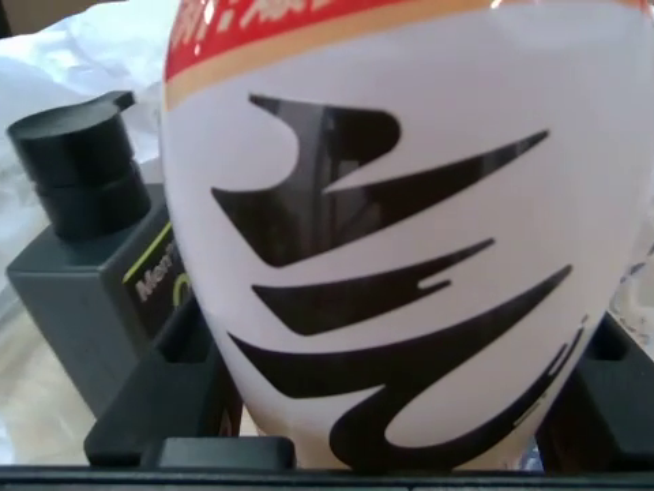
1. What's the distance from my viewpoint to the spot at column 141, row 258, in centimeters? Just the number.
15.6
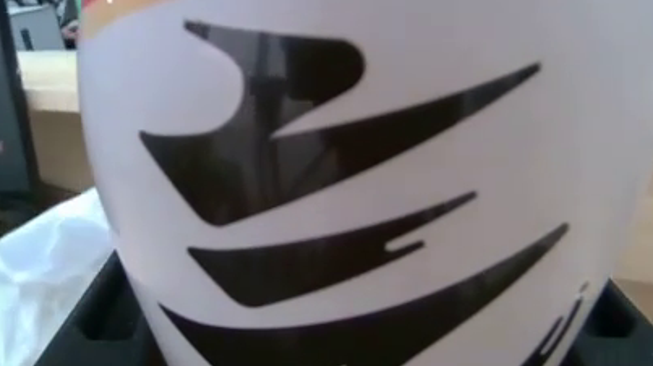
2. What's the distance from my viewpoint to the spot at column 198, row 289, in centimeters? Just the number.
6.3
